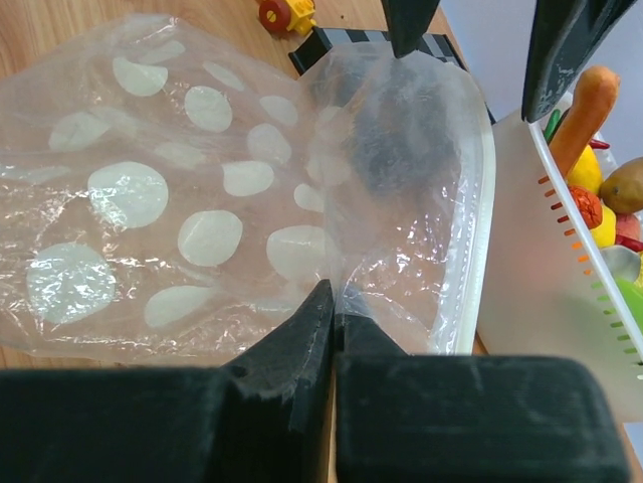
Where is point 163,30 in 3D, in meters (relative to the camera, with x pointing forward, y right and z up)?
(0.285, -0.102, 0.137)

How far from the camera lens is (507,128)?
14.15 inches

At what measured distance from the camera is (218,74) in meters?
0.298

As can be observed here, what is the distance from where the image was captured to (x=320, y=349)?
3.56 inches

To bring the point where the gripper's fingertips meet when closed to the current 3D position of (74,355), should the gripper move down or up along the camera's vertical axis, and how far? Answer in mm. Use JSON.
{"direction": "down", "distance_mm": 34}

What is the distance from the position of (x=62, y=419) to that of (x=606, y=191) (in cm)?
56.0

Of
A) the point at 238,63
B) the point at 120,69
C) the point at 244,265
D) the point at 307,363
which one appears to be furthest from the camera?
the point at 238,63

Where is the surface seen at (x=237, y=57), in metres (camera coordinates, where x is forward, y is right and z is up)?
(0.326, -0.062, 0.137)

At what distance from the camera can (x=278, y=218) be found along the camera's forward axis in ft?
0.812

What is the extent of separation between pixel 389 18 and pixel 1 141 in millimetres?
191

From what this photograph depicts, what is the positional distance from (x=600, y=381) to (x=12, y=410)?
41.8 cm

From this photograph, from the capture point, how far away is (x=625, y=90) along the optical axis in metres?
0.590

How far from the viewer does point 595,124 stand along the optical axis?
30.0cm

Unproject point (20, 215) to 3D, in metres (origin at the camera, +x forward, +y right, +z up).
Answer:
(0.197, -0.131, 0.011)

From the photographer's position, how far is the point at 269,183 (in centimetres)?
26.3

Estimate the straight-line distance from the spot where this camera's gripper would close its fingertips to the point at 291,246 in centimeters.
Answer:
9.1

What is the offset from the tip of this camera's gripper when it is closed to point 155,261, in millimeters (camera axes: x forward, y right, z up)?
(66, -86, 8)

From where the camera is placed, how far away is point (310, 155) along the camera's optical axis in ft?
0.919

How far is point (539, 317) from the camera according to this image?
368mm

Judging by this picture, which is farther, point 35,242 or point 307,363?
point 35,242

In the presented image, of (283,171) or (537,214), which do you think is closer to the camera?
(283,171)

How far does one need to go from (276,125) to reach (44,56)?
134 mm

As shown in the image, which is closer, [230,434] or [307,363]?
[230,434]

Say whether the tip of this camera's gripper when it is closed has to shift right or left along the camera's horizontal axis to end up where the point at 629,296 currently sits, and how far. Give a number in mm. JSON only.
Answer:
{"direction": "right", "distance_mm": 255}

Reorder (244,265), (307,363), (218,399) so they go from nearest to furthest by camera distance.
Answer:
(218,399) < (307,363) < (244,265)

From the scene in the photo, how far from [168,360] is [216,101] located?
16.7 centimetres

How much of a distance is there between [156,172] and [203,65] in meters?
0.100
